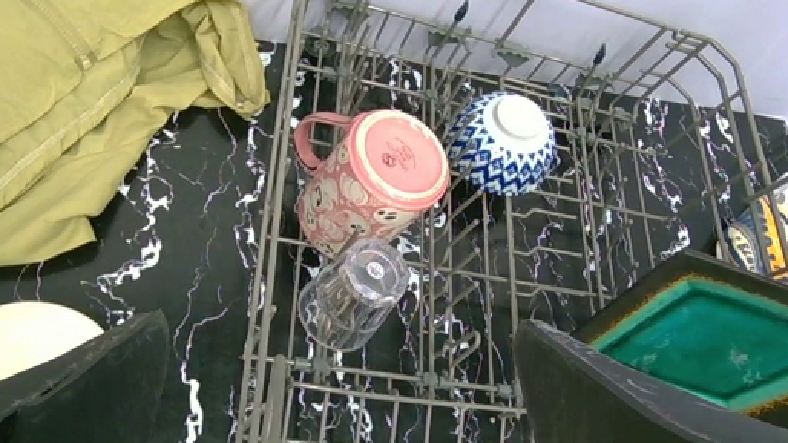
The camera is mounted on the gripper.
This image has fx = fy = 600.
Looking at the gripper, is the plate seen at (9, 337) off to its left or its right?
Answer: left
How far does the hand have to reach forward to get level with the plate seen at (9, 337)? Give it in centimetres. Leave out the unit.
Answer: 17
